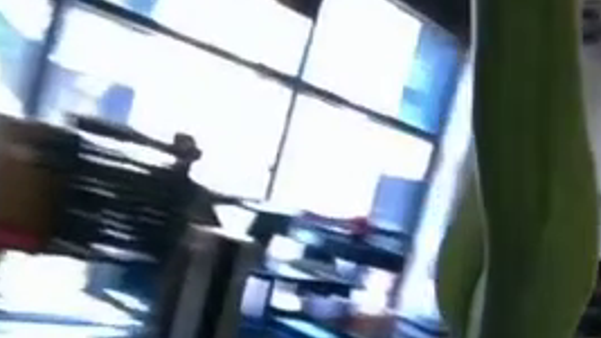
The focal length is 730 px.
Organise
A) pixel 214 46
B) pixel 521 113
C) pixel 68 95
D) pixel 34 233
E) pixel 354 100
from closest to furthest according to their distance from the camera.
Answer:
pixel 521 113 → pixel 34 233 → pixel 68 95 → pixel 214 46 → pixel 354 100

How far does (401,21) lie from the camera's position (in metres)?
5.161

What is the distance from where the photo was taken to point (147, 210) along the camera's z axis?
8.674 ft

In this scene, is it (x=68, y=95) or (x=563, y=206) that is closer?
(x=563, y=206)

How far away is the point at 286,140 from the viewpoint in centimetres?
473.3

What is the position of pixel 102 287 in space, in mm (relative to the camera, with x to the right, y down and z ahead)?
(-1015, 630, 4034)

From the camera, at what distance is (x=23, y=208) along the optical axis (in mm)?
2427

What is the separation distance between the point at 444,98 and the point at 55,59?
270.6cm

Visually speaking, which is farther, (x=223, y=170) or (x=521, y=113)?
(x=223, y=170)

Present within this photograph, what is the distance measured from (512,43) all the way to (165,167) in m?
2.643

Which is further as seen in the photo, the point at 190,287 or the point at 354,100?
the point at 354,100

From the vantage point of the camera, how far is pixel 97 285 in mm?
4053

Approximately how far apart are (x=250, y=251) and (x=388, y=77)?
2.826 metres

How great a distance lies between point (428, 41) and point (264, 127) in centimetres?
144.5

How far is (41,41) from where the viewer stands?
12.570 ft

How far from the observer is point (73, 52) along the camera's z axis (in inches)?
154.88

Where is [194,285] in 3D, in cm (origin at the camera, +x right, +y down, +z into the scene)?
(-34.8, 39.7, 255.8)

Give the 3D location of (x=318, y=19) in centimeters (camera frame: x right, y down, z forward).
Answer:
(13.6, -92.4, 475.9)

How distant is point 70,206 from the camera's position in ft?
8.106

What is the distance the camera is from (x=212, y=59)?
4.393 metres

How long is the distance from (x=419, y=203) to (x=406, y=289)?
0.632 metres

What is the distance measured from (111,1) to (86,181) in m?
1.775

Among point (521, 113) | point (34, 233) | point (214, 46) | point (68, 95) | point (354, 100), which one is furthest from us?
point (354, 100)
